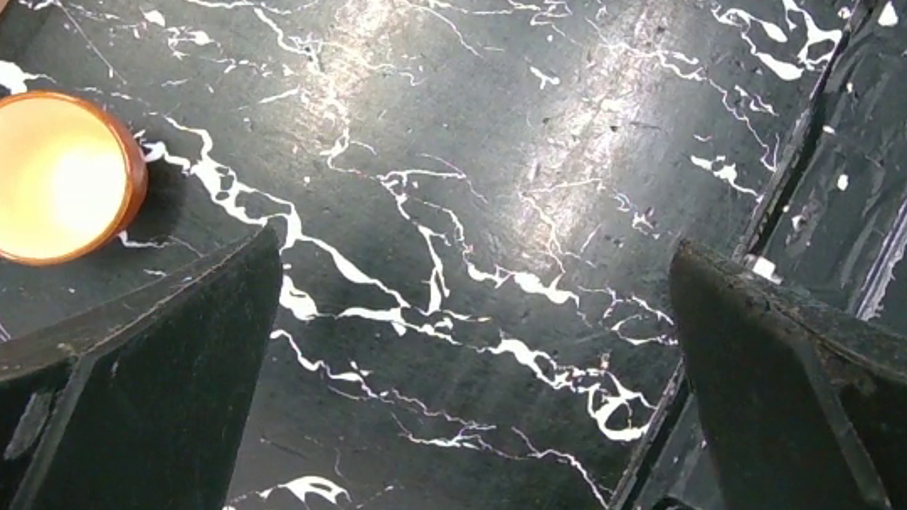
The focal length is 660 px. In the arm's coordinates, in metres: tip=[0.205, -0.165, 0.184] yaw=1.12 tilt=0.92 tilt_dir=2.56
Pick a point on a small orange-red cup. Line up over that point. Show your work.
Small orange-red cup: at (47, 170)
Going straight down, the gripper lands at: (417, 224)
Error right in the image: about -0.145 m
Error up in the image: about 0.022 m
Image right, in the arm's axes = (cos(yaw), sin(yaw)) = (cos(1.12), sin(1.12)) = (0.436, 0.900)
Image up, in the arm's axes = (-sin(yaw), cos(yaw)) = (-0.900, 0.436)
Move = error right * image right + error up * image up = -0.145 * (0.436, 0.900) + 0.022 * (-0.900, 0.436) = (-0.083, -0.121) m
Goal = tip + move = (0.205, -0.165) + (-0.083, -0.121) = (0.122, -0.286) m
Length of the move = sqrt((-0.083)^2 + (-0.121)^2) = 0.147 m
Already lined up (within 0.02 m)? 0.147 >= 0.02, so no
